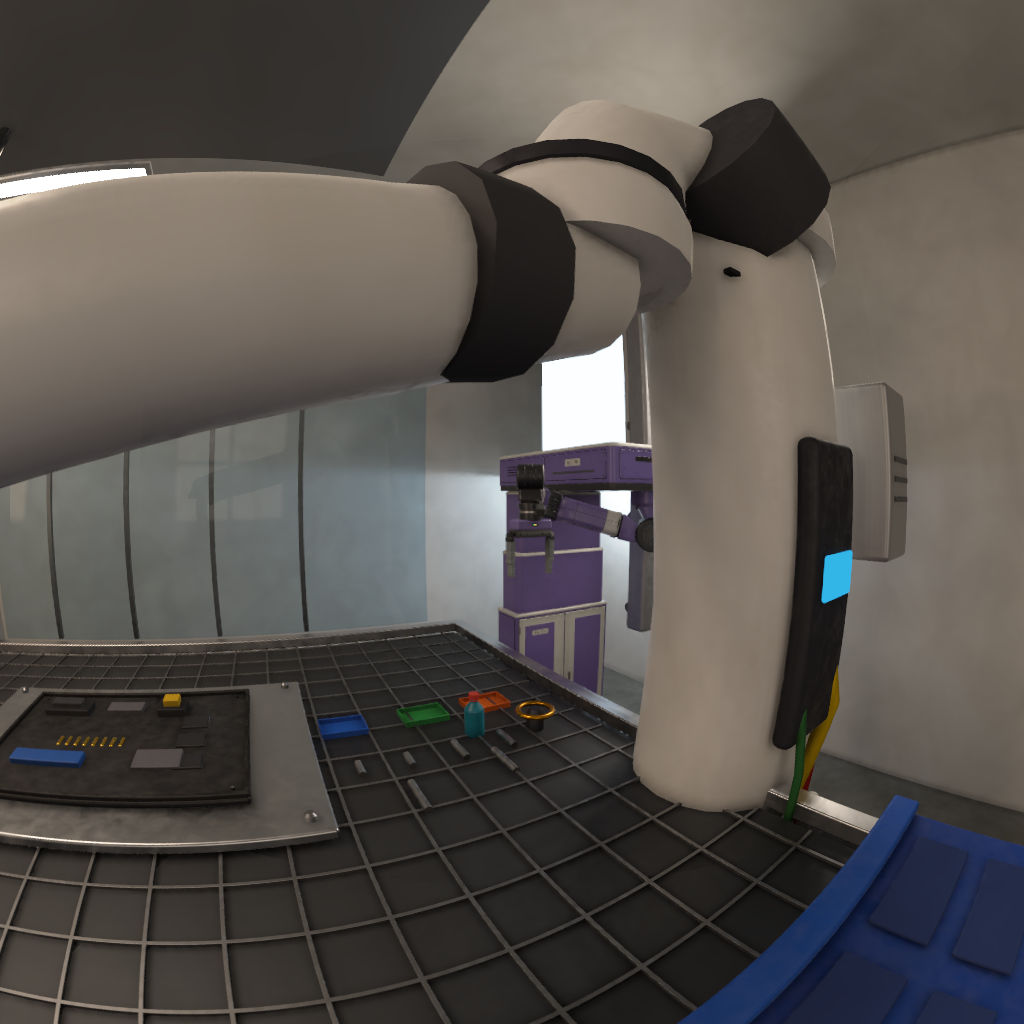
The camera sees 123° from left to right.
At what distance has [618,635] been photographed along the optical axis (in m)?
3.724

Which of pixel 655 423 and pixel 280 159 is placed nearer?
pixel 655 423

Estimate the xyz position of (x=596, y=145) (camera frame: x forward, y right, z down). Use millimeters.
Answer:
(530, 120, -521)

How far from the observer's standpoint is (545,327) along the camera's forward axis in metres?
0.522

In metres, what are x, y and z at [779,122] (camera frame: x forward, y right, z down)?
(0.564, 0.490, -0.713)

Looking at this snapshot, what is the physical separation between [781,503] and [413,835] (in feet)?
3.144

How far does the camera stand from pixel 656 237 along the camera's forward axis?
56.8 cm

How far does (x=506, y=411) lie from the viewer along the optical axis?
3.985 meters

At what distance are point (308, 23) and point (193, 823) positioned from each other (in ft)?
6.867

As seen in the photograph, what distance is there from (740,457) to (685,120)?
2.040 m

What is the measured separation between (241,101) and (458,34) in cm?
82.1

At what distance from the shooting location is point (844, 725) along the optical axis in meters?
1.996

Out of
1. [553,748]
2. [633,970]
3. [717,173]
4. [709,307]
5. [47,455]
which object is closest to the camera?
[47,455]

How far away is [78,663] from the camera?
4.331ft

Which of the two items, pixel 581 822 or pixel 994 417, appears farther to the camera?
pixel 994 417

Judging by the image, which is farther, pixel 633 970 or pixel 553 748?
pixel 553 748

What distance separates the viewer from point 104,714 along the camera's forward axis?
0.925 m

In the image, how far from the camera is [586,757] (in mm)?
1114

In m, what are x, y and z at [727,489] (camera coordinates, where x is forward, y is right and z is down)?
(0.817, 0.398, -0.042)

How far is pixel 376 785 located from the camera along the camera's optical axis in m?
0.958

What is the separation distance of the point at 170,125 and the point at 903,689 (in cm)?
412.4

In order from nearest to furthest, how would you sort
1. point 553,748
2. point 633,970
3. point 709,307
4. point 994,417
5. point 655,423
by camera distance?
point 633,970, point 709,307, point 655,423, point 553,748, point 994,417

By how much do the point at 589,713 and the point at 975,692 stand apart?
6.431ft
